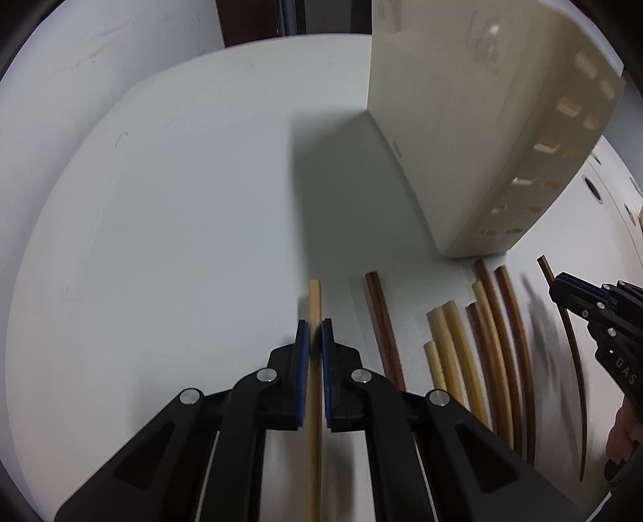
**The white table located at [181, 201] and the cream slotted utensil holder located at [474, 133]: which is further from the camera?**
The white table

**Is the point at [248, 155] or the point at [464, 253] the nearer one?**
The point at [464, 253]

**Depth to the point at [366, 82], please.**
271 mm

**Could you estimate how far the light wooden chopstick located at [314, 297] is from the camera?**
130 mm

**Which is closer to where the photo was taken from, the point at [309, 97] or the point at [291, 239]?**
The point at [291, 239]

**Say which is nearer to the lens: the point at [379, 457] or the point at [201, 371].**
The point at [379, 457]

